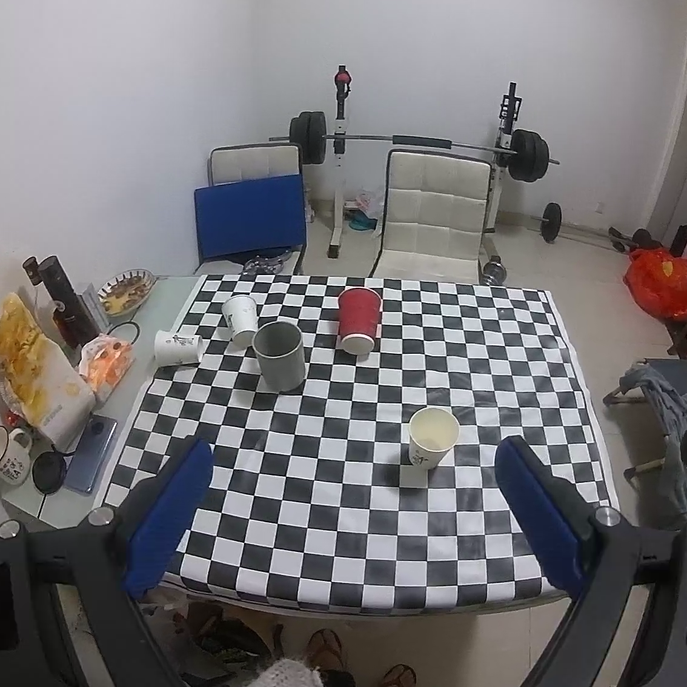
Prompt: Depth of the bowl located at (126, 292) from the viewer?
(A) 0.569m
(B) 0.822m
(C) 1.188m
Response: B

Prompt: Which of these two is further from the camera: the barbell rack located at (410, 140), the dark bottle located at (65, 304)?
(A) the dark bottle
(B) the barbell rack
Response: B

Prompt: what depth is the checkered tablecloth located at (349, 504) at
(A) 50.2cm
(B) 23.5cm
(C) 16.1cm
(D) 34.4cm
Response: A

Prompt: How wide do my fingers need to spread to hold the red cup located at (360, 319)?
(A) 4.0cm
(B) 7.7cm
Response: B

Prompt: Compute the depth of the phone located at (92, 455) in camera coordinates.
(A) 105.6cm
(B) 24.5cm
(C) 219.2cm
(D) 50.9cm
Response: D

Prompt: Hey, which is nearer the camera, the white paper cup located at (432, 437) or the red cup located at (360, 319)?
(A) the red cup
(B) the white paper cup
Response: B

